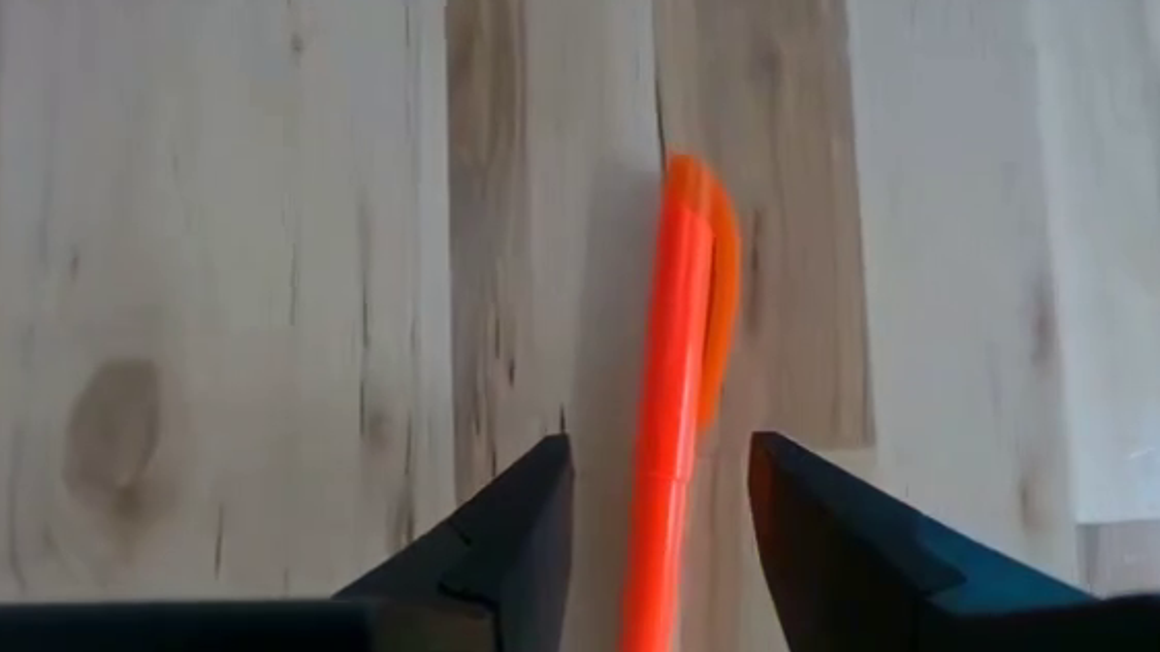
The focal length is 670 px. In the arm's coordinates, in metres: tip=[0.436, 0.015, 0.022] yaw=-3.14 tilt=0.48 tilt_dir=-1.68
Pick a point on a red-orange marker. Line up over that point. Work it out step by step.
Red-orange marker: pixel (669, 386)
Going straight down, the gripper lands at: (657, 453)
Gap right in the picture ~ 0.002 m
Gap up in the picture ~ 0.013 m
Picture right, in the arm's axes = (cos(yaw), sin(yaw)) = (cos(-3.14), sin(-3.14)) = (-1.000, -0.002)
Picture up, in the arm's axes = (-sin(yaw), cos(yaw)) = (0.002, -1.000)
Move = gap right * picture right + gap up * picture up = 0.002 * (-1.000, -0.002) + 0.013 * (0.002, -1.000) = (-0.002, -0.013) m
Target = tip + move = (0.436, 0.015) + (-0.002, -0.013) = (0.434, 0.002) m
Distance to move = sqrt((-0.002)**2 + (-0.013)**2) = 0.013 m
Lined up to begin with (within 0.02 m)? 0.013 < 0.02, so yes
